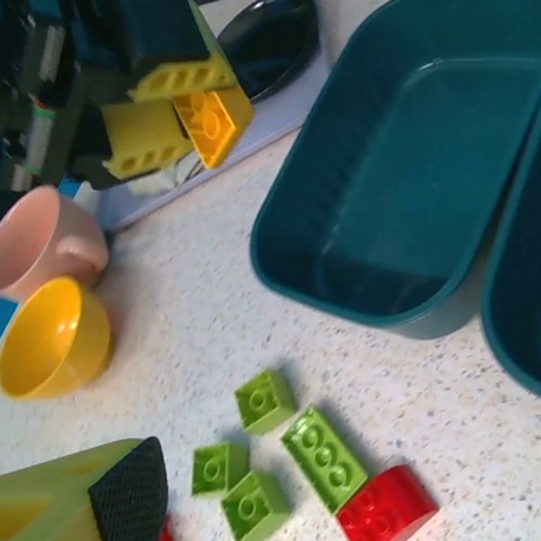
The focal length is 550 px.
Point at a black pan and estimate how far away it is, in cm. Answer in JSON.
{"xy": [270, 36], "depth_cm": 56.6}
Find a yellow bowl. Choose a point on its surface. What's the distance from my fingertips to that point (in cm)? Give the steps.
Where the fingertips would meet: pixel (360, 466), depth ≈ 9.3 cm
Yellow bowl: pixel (52, 335), depth ≈ 51.5 cm
Forward = object depth - fingertip depth = 51.5 - 9.3 = 42.2 cm
Right of the fingertips ≈ -28.8 cm
Down from the fingertips ≈ 3.4 cm
Distance = √(forward² + right² + down²) = √(42.2² + (-28.8)² + 3.4²) = 51.2 cm
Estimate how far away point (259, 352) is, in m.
0.413
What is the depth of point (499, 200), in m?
0.287
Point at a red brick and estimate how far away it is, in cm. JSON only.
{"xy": [385, 512], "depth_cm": 29.5}
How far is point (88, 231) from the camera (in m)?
0.522
